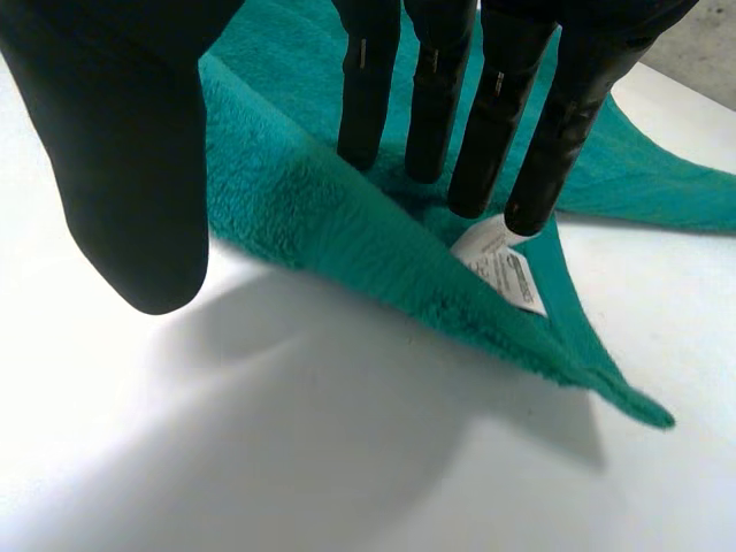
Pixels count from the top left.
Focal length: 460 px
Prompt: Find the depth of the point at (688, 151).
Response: 42.3 centimetres

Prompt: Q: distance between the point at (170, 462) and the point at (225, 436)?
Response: 1.6 centimetres

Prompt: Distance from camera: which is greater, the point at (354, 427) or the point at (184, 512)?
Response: the point at (354, 427)

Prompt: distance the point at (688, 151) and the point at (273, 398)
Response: 46.4 centimetres

